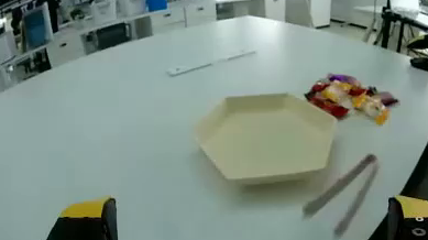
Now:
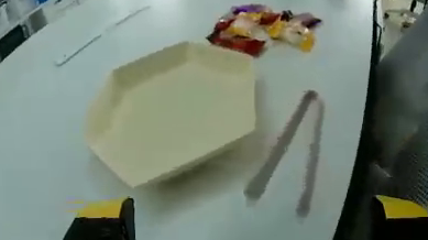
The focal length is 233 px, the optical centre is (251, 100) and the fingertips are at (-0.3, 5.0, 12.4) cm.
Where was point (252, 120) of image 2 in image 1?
[324, 161]
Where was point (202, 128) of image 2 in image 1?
[286, 159]
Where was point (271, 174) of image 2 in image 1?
[325, 203]
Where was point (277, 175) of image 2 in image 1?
[329, 204]
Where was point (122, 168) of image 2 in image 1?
[222, 166]
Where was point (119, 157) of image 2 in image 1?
[218, 159]
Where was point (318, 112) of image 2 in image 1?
[372, 171]
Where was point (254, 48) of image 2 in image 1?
[339, 113]
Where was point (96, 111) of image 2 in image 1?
[207, 122]
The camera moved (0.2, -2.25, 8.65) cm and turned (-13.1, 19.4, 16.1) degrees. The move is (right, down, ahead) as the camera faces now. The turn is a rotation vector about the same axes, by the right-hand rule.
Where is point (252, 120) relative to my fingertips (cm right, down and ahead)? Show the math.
Match in image 1: (324, 161)
Lens distortion: too large to triangulate
Depth by eye ~ 21.0 cm
Right of the camera = (x - centre x) * depth / focal length = (252 - 251) * 21.0 / 233 = 0.1 cm
Down from the camera = (y - centre y) * depth / focal length = (120 - 100) * 21.0 / 233 = 1.8 cm
From the fingertips = (right, down, depth) - fingertips = (0.1, 1.8, 21.0) - (-0.3, 5.0, 12.4) = (0.4, -3.2, 8.6) cm
Between the fingers? no
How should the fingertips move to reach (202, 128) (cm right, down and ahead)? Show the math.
Match in image 1: (286, 159)
Lens distortion: small
Corrected for the turn = (286, 159) rotated by (13.1, -19.4, -16.1) degrees = (214, 104)
Parallax in y = 104 - 128 = -24 px
Pixels from centre = 104 - 100 = 4 px
Depth = (focal length * move down - pixels from centre * move ahead) / parallax = (233 * (-2.25) - 4 * 8.65) / (-24) = (-524.25 - 34.6) / (-24) = -558.85 / (-24) = 23.3 cm
Right of the camera = (x - centre x) * depth / focal length = (202 - 251) * 23.3 / 233 = -4.9 cm
Down from the camera = (y - centre y) * depth / focal length = (128 - 100) * 23.3 / 233 = 2.8 cm
From the fingertips = (right, down, depth) - fingertips = (-4.9, 2.8, 23.3) - (-0.3, 5.0, 12.4) = (-4.6, -2.2, 10.9) cm
Between the fingers? no
